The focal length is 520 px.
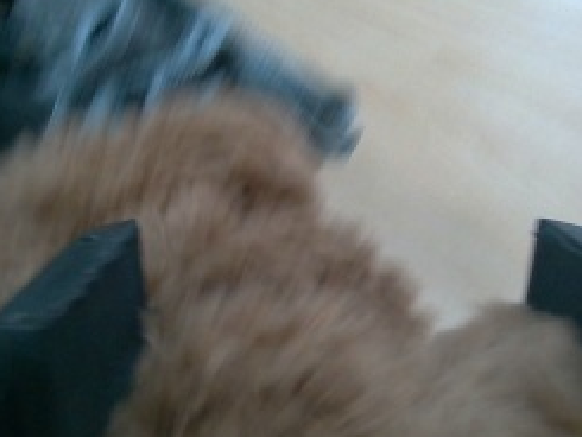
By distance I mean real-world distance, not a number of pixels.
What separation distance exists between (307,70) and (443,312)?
196 millimetres

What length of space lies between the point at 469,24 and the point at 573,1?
0.074m

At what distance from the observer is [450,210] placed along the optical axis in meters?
0.255

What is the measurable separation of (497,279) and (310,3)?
0.892 ft

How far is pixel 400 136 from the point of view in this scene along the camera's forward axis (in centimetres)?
29.3

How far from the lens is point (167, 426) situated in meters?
0.085

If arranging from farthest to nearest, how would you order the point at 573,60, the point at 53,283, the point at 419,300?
the point at 573,60 > the point at 419,300 > the point at 53,283

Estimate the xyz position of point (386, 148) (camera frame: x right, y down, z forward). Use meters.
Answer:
(0.053, -0.039, 0.288)

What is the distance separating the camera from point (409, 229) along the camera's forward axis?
251 millimetres

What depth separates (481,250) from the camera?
0.238m

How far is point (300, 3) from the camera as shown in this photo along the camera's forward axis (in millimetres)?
404

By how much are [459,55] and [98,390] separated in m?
0.318

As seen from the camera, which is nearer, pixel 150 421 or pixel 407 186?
pixel 150 421

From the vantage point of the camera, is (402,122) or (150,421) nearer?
(150,421)

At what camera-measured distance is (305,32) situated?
14.83 inches

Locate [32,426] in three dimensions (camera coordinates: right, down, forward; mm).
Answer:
(-32, 26, 64)

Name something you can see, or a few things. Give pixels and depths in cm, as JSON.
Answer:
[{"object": "brown soft toy", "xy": [286, 374], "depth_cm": 8.6}]

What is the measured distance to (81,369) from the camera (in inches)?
2.79
